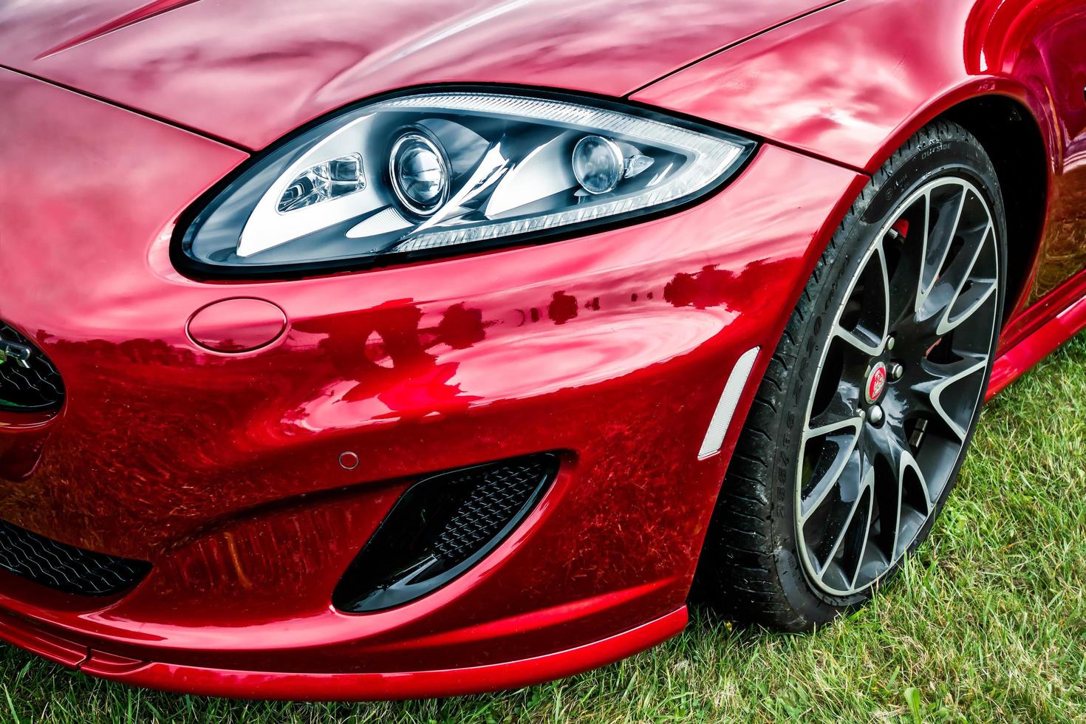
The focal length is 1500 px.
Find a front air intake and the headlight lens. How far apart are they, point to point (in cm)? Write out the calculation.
Front air intake: pixel (443, 531), depth ≈ 171.6 cm
Headlight lens: pixel (454, 179), depth ≈ 167.4 cm
Gap in the image plane ≈ 39.6 cm
Depth gap = 171.6 − 167.4 = 4.2 cm
Distance = √(gap in the image plane² + depth gap²) = √(39.6² + 4.2²) = 39.8 cm
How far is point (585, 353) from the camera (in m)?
1.656
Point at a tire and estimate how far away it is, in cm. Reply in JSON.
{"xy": [827, 381], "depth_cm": 202.8}
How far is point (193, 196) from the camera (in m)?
1.650
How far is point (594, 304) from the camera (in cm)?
165.7
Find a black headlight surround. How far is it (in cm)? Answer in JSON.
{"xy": [317, 127], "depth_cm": 168.2}
